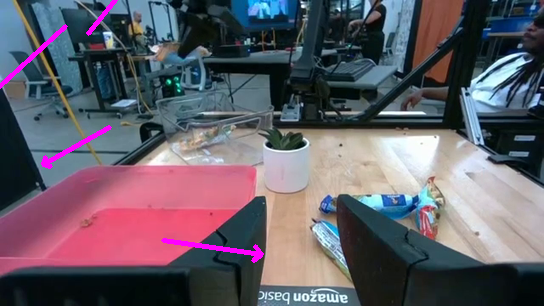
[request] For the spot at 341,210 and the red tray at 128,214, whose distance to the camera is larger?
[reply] The red tray at 128,214
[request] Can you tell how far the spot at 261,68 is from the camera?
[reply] ~1.159m
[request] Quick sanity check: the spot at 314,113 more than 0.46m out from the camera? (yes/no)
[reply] Yes
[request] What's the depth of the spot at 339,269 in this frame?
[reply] ~0.294m
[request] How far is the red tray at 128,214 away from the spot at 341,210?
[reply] ~0.392m
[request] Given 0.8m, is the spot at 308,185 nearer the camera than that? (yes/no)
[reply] Yes
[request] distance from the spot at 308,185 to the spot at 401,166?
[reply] ~0.194m
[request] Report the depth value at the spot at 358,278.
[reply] ~0.085m
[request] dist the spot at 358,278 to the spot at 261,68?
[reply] ~1.150m
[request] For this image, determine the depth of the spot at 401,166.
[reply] ~0.518m
